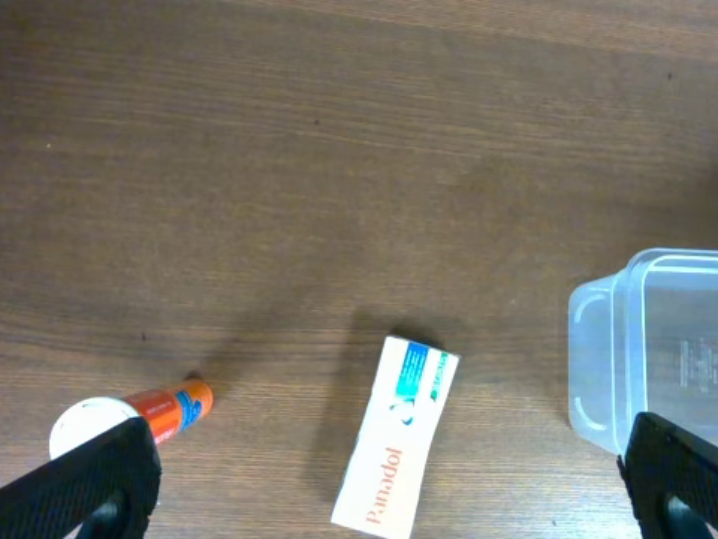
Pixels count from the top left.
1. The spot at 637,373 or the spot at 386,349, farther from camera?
spot at 386,349
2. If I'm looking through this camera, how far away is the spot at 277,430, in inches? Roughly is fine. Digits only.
13
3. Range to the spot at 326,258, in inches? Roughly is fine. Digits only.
14
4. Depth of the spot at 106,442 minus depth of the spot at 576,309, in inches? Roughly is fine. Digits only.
-10
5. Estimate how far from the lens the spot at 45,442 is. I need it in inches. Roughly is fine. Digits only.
13
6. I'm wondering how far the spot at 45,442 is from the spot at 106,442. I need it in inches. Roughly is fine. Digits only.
12
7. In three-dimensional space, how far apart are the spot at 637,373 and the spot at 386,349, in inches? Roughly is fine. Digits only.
6
